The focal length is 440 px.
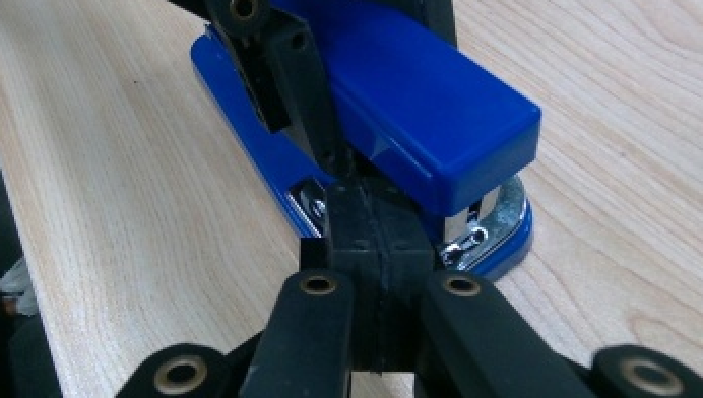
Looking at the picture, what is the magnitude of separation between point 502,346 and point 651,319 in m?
0.087

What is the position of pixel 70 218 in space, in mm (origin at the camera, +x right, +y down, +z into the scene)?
(-94, 6, 141)

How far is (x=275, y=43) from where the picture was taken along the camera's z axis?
0.257 ft

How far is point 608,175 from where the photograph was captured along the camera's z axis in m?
0.137

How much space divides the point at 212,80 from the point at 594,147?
0.130 meters

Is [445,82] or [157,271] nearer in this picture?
[445,82]

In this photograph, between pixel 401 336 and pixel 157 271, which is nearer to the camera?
pixel 401 336

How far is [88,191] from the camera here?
0.479ft

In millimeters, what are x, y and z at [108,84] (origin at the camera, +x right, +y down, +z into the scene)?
(-99, -47, 172)

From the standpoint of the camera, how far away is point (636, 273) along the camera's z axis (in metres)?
0.122

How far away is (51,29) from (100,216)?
0.114m

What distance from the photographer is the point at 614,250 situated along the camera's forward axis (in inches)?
4.92

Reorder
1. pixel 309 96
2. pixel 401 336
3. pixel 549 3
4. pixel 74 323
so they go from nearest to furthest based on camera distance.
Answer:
pixel 401 336, pixel 309 96, pixel 74 323, pixel 549 3

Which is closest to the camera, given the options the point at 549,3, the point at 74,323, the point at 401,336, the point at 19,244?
the point at 401,336

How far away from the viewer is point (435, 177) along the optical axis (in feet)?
0.235

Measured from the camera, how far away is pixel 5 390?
177 millimetres

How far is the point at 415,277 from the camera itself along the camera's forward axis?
6.3cm

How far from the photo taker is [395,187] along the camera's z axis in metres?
0.082

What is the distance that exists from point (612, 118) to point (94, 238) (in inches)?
6.75

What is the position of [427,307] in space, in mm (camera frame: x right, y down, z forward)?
(10, 14, 60)

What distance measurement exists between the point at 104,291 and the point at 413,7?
0.379 feet

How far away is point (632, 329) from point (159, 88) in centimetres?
17.3

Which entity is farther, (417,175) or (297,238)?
(297,238)
